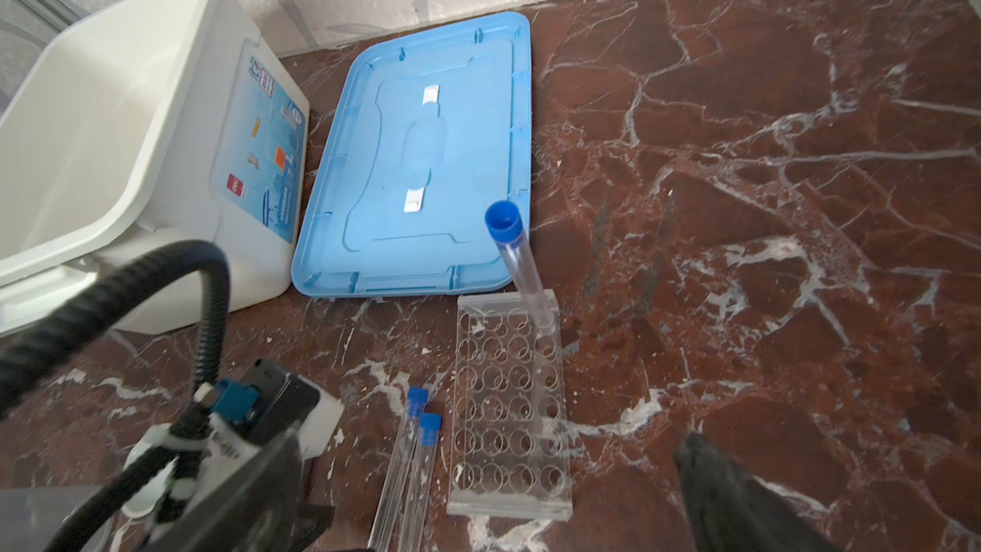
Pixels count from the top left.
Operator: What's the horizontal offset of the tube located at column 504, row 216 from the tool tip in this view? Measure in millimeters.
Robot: About 11 mm right.
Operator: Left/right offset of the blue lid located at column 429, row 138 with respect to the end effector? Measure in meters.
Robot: Roughly 0.057 m left.
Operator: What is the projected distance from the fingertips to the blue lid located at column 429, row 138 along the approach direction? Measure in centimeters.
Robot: Around 36.3 cm forward.
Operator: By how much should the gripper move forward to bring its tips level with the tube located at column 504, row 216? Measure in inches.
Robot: 3.6 in ahead.
